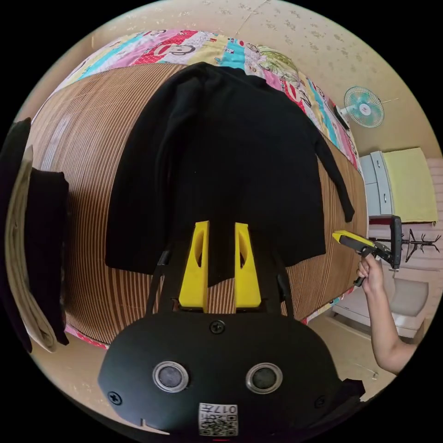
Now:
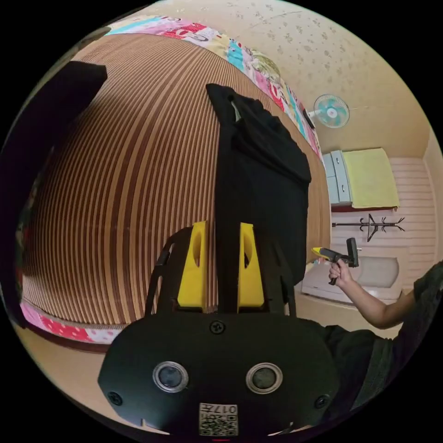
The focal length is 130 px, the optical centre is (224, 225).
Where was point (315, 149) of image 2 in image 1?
[351, 156]
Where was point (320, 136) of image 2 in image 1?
[356, 138]
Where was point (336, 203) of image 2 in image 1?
[377, 215]
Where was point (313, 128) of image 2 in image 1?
[347, 130]
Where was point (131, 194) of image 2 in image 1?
[114, 287]
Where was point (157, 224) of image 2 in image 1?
[135, 306]
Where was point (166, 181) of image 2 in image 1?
[135, 277]
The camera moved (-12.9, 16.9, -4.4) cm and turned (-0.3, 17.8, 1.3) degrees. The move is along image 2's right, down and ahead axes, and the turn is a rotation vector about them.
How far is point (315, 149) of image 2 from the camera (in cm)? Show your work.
In image 1: (351, 156)
Lens distortion: too large to triangulate
Estimated depth ≈ 89.4 cm
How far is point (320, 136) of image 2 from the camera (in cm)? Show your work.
In image 1: (356, 138)
Lens distortion: too large to triangulate
Estimated depth ≈ 139.4 cm
